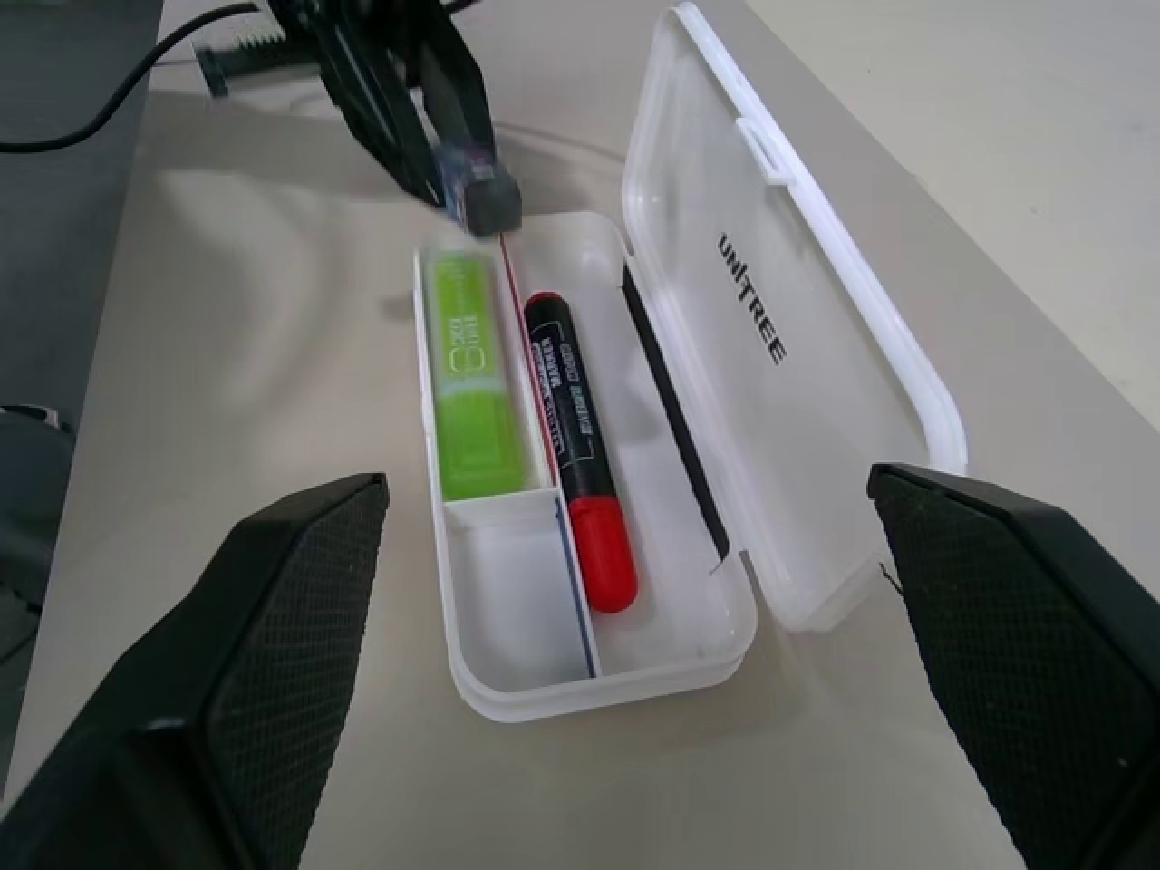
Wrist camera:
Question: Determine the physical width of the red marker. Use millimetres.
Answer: About 15 mm

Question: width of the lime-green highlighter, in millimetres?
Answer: About 25 mm

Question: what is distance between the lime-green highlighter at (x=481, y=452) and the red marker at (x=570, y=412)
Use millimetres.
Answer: About 31 mm

